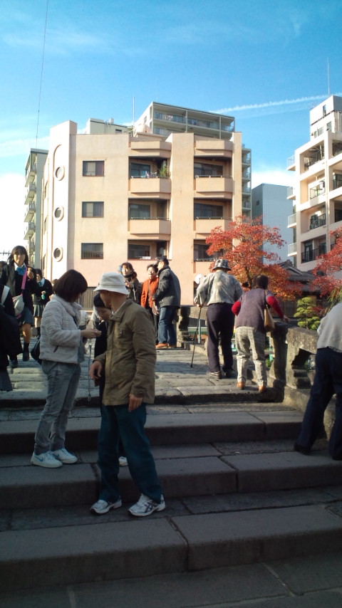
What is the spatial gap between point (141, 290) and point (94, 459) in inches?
253

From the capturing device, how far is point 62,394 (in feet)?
14.3

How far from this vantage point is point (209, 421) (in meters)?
5.29

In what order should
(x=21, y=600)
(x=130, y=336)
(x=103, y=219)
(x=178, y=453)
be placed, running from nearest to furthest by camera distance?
1. (x=21, y=600)
2. (x=130, y=336)
3. (x=178, y=453)
4. (x=103, y=219)

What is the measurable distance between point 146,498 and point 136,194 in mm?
32608

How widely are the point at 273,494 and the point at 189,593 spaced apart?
58.0 inches

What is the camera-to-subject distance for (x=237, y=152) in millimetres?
36281

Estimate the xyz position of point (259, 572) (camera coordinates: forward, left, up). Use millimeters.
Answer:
(3398, -617, -1871)

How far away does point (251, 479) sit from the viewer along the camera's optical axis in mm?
4355

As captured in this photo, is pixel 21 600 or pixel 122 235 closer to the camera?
pixel 21 600

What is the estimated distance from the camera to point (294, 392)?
6090mm

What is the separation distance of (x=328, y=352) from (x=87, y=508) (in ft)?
8.64

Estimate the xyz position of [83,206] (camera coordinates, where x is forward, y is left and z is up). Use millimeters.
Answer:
(34500, 6213, 6867)

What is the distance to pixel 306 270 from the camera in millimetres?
40344

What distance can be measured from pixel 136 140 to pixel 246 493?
34.1 meters

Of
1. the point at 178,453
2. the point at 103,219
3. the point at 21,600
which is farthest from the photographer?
the point at 103,219

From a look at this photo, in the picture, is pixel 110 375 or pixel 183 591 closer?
pixel 183 591

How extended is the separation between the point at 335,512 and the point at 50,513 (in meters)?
2.30

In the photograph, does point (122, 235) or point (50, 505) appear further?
point (122, 235)

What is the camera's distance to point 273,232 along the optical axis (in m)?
28.7

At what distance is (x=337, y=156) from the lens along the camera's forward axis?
36.6 meters

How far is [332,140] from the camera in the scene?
3831 cm

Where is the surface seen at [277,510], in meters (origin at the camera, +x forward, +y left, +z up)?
(3.99, -0.87, -1.69)
